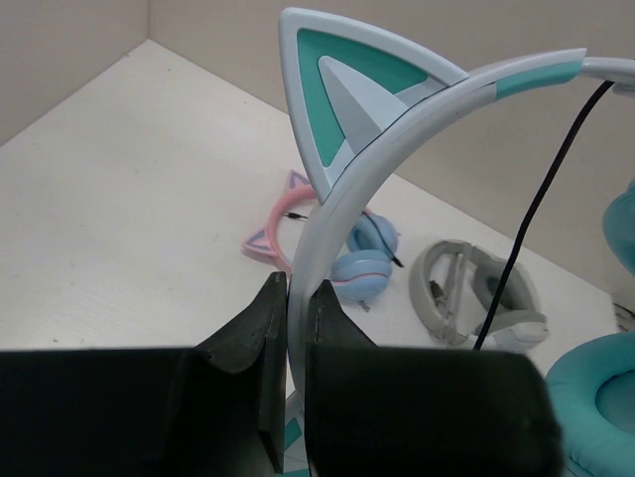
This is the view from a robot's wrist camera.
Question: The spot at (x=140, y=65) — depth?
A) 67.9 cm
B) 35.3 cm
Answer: A

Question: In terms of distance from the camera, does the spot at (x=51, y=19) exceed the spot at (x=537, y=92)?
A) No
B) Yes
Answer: A

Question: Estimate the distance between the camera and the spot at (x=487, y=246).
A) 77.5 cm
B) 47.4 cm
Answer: A

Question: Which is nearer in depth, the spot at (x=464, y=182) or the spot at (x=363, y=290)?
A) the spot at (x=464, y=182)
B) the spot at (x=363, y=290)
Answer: B

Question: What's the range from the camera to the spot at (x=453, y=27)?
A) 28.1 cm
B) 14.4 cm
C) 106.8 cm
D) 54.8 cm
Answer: D

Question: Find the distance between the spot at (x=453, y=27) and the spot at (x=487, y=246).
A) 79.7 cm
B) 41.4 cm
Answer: B

